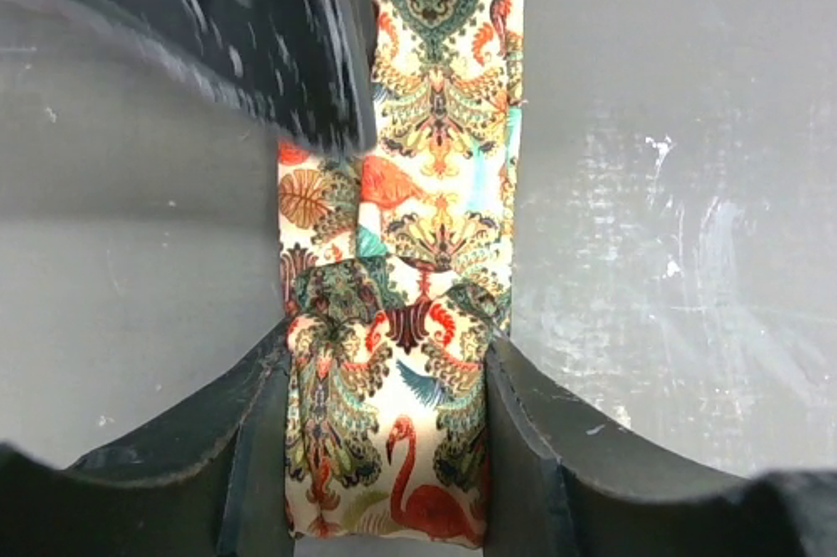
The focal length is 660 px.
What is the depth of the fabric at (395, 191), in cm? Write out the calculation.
Real span ≈ 5.5 cm
Edge pixels: (279, 184), (511, 198)
Apparent span = √((511 - 279)² + (198 - 184)²) = 232 px
Distance from the camera = focal length × real span / apparent span = 660 × 5.5 / 232 = 15.6 cm
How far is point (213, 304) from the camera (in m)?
0.158
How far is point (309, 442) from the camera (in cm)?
12.0
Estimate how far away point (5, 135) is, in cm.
16.5
